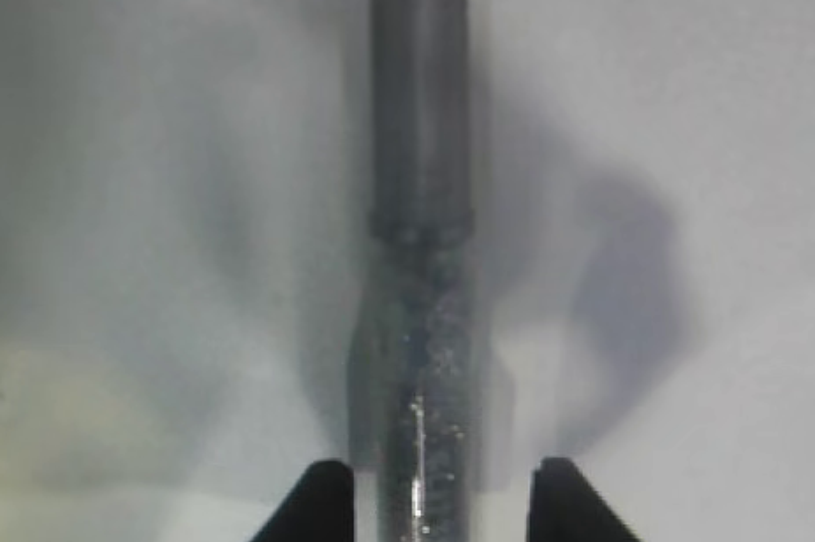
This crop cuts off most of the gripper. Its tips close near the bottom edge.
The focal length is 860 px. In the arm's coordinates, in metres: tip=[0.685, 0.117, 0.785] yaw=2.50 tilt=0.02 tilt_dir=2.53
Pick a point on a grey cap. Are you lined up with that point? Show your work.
Grey cap: at (419, 18)
Where the gripper would land: (440, 490)
Gap right in the picture ≈ -0.003 m
Gap up in the picture ≈ 0.066 m
Picture right, in the arm's axes = (cos(yaw), sin(yaw)) = (cos(2.50), sin(2.50)) = (-0.801, 0.598)
Picture up, in the arm's axes = (-sin(yaw), cos(yaw)) = (-0.598, -0.801)
Move = gap right × picture right + gap up × picture up = -0.003 × (-0.801, 0.598) + 0.066 × (-0.598, -0.801) = (-0.037, -0.055) m
Goal = tip + move = (0.685, 0.117) + (-0.037, -0.055) = (0.648, 0.062) m
Distance to move = √((-0.037)² + (-0.055)²) = 0.066 m
Lined up (within 0.02 m)? 0.066 ≥ 0.02, so no
